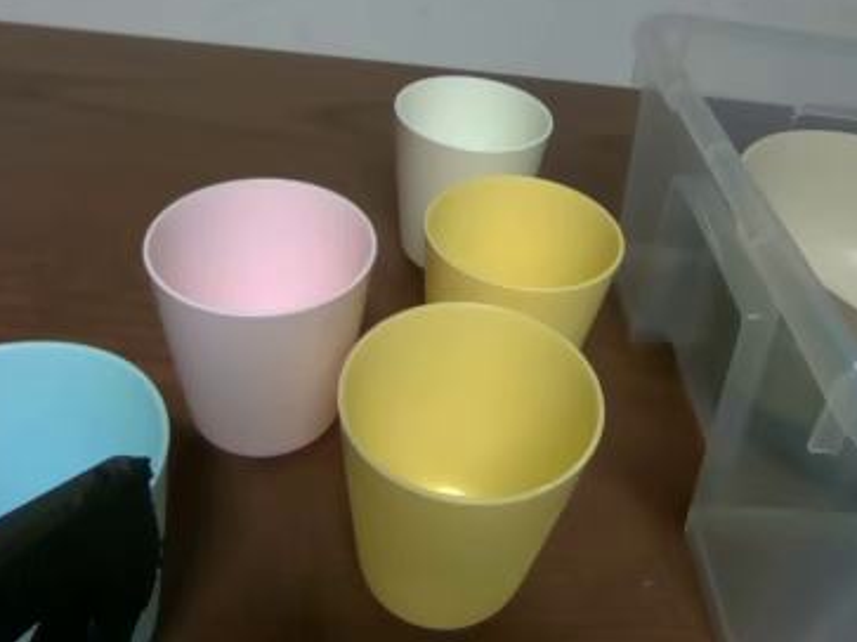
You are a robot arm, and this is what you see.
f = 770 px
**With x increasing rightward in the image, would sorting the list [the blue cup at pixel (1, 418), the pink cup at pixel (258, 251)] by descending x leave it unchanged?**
no

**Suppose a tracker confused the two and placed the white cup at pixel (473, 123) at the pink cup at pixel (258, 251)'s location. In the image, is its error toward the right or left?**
left

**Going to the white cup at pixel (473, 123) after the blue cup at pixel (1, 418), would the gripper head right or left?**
right

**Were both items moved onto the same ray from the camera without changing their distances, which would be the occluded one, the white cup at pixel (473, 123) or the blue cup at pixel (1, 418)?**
the white cup

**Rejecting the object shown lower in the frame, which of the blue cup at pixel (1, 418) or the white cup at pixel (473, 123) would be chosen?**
the white cup

